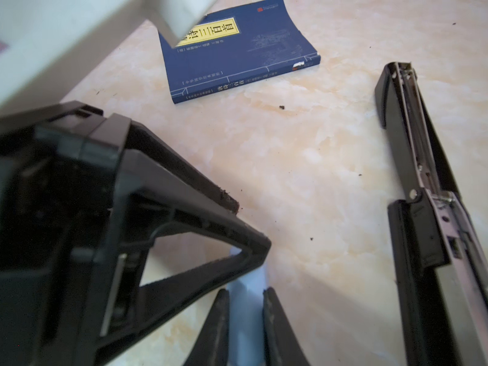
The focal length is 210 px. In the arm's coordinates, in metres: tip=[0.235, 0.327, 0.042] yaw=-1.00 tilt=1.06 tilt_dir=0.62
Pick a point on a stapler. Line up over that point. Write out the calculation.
Stapler: pixel (429, 221)
Going straight down, the gripper lands at: (242, 300)
Error right in the image ≈ 0.107 m
Error up in the image ≈ 0.036 m
Image right, in the arm's axes = (cos(yaw), sin(yaw)) = (cos(-1.00), sin(-1.00)) = (0.540, -0.841)
Image up, in the arm's axes = (-sin(yaw), cos(yaw)) = (0.841, 0.540)
Move = error right × image right + error up × image up = 0.107 × (0.540, -0.841) + 0.036 × (0.841, 0.540) = (0.088, -0.071) m
Target = tip + move = (0.235, 0.327) + (0.088, -0.071) = (0.323, 0.256) m
Length of the move = √(0.088² + (-0.071)²) = 0.113 m
Lined up before moving (within 0.02 m)? 0.113 ≥ 0.02, so no
